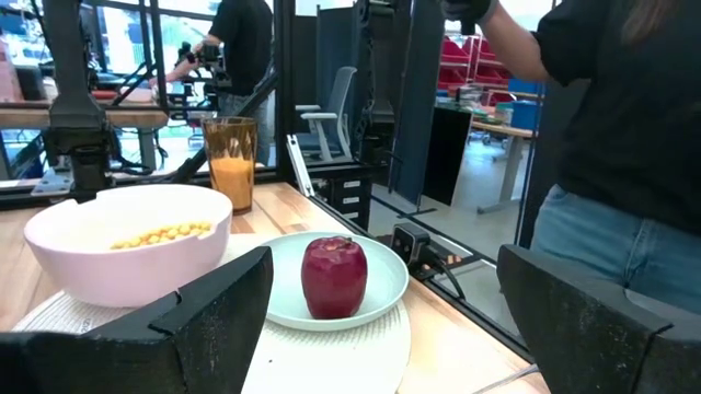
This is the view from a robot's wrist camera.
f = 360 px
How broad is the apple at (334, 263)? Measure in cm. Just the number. 6.2
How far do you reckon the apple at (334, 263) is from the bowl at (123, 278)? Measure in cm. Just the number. 18.8
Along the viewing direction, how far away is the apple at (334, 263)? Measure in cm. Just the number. 32.6
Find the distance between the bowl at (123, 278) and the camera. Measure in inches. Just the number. 12.3
